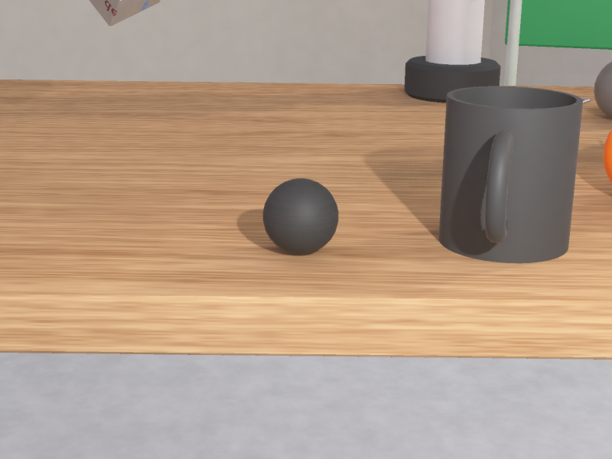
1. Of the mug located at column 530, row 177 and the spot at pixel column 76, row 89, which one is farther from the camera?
the spot at pixel column 76, row 89
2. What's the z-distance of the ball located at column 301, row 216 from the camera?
approximately 0.492 m
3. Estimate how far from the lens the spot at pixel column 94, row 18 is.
approximately 3.907 m
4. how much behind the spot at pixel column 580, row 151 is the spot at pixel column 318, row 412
approximately 1.053 m
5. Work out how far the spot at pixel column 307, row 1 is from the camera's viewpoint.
approximately 4.369 m
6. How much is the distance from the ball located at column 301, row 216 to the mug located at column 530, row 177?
approximately 0.117 m
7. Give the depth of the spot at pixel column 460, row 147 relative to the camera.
approximately 0.503 m
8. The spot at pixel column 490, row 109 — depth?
approximately 0.486 m
